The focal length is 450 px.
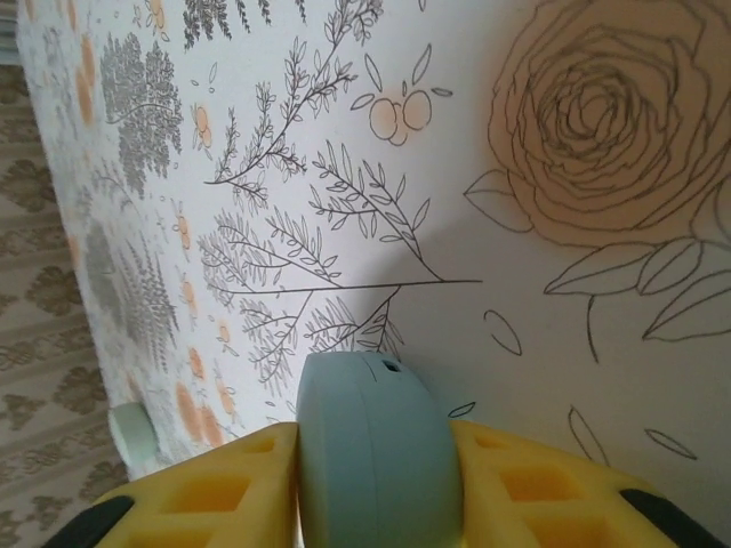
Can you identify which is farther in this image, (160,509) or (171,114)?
(171,114)

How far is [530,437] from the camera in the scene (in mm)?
91

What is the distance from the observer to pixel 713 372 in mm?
64

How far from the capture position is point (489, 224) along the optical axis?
0.09 meters

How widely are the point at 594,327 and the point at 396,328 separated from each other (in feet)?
0.17

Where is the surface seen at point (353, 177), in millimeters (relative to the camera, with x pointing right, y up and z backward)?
(-4, 25, -115)

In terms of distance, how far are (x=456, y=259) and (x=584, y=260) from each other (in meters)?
0.03

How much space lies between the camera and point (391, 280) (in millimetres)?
112

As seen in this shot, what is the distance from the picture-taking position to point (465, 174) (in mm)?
89

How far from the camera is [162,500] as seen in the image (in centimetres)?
6.3

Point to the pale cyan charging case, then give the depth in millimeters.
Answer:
[367,394], 84 millimeters

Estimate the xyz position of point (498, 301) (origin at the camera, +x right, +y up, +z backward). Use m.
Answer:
(0.026, -0.006, -0.090)

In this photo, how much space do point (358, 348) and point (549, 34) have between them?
90 mm

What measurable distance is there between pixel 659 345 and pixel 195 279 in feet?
0.66

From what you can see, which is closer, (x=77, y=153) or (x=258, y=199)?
(x=258, y=199)

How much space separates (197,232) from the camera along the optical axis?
0.21 m

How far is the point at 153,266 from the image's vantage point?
0.903 feet

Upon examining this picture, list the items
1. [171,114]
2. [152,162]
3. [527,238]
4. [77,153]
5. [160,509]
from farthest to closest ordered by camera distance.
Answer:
[77,153]
[152,162]
[171,114]
[527,238]
[160,509]
